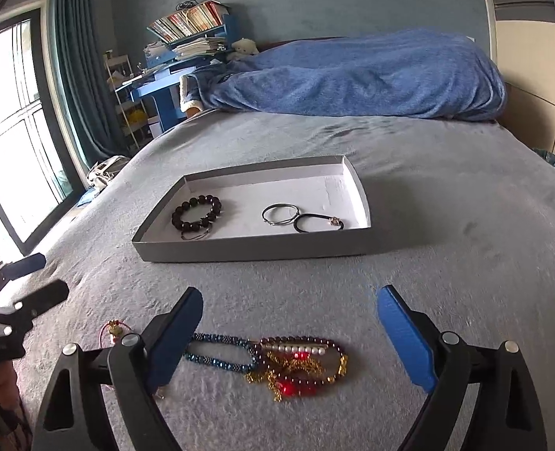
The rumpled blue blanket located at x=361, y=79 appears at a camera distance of 734 mm.
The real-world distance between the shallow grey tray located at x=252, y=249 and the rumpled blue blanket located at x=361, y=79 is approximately 815 mm.
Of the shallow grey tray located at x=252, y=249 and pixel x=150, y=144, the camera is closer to the shallow grey tray located at x=252, y=249.
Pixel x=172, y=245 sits 260 mm from the camera.
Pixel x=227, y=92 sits 907 mm from the camera.
